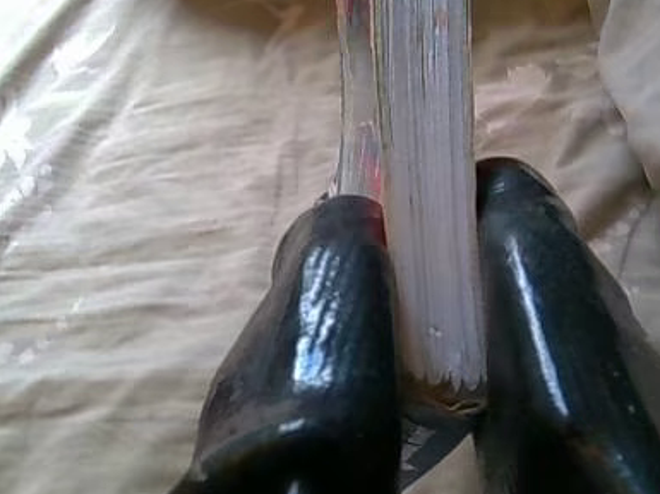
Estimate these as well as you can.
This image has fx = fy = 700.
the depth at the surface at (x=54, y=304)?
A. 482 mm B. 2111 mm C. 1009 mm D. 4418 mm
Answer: A
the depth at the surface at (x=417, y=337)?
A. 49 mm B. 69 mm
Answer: B
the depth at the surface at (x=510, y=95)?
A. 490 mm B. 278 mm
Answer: A
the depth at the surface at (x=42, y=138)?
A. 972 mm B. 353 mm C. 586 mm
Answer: C
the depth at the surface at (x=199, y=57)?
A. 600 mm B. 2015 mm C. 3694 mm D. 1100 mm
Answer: A
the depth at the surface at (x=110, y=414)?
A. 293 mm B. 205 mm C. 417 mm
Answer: C
